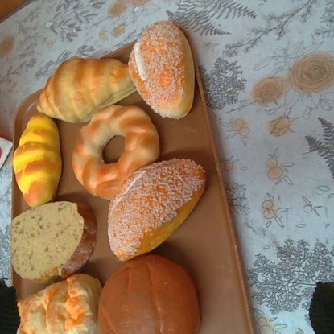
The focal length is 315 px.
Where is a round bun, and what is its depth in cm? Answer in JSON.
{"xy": [149, 310], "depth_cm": 24.3}
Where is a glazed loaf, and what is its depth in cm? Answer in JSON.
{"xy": [58, 316], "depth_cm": 28.4}
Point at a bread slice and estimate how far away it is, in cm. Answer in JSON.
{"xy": [49, 239], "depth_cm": 33.9}
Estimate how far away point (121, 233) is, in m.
0.271
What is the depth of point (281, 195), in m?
0.270
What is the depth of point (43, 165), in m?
0.362
